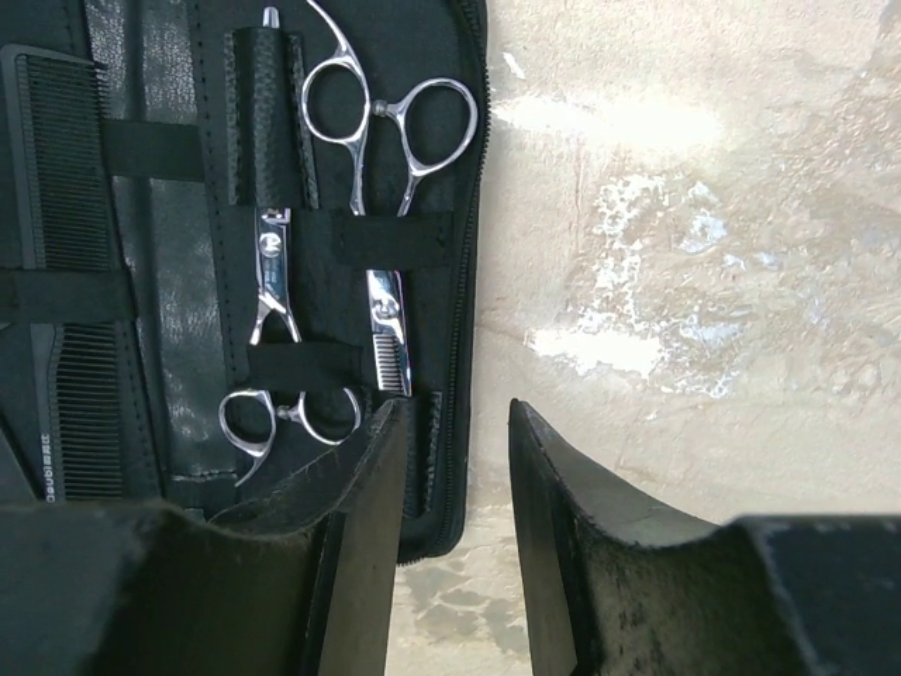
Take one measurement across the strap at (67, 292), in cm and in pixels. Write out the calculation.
Physical size ≈ 1.8 cm
Edge pixels: (67, 322), (68, 272)
Size in pixels = √((68 − 67)² + (322 − 272)²) = 50 px
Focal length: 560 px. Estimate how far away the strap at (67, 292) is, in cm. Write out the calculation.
Depth = focal length × physical size / size in pixels = 560 × 1.8 / 50 = 20.2 cm
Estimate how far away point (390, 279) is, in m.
0.190
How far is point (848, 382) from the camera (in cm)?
21.7
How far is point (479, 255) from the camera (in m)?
0.200
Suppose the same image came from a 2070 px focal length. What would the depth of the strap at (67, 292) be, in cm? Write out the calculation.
Depth = focal length × physical size / size in pixels = 2070 × 1.8 / 50 = 74.5 cm
